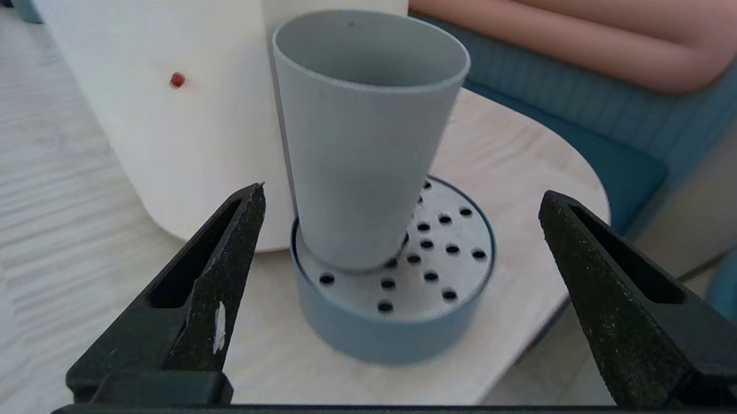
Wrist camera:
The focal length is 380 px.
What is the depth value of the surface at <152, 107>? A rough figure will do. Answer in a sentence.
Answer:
The camera sees the surface at <152, 107> at a depth of 0.18 metres.
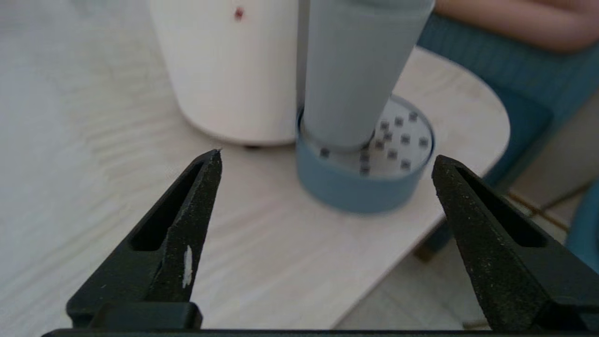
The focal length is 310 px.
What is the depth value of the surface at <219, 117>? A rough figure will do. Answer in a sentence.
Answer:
The camera sees the surface at <219, 117> at a depth of 0.28 metres.
